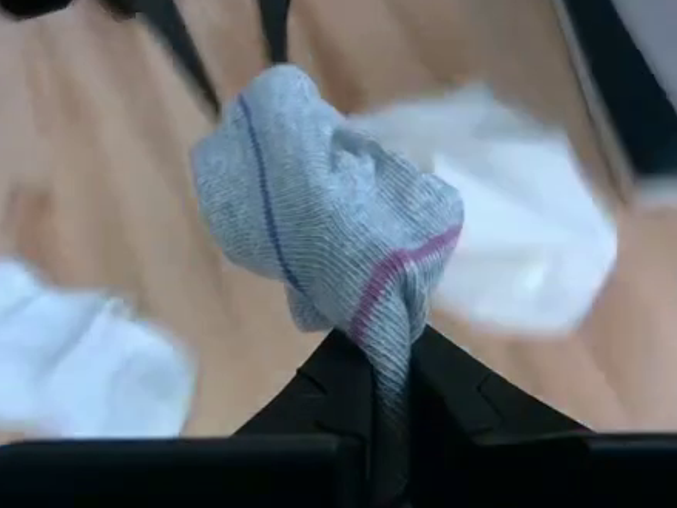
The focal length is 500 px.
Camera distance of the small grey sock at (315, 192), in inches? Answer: About 4.0 inches
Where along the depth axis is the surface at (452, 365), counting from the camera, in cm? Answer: About 7.6 centimetres
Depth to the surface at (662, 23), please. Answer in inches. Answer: About 9.3 inches
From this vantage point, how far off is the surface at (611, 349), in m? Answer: About 0.268 metres
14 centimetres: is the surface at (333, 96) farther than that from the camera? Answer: Yes
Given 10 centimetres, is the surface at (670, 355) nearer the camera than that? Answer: No
